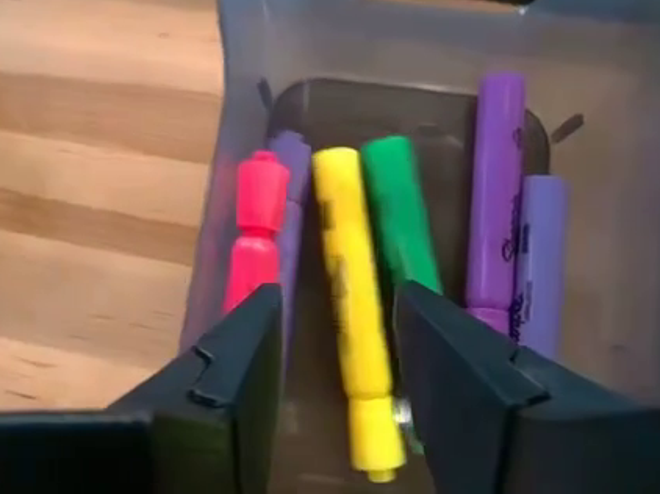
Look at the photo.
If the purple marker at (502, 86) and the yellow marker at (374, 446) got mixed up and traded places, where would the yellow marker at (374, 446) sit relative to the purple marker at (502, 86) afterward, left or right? Right.
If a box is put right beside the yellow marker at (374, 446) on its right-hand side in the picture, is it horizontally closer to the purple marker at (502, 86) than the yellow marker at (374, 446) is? Yes.
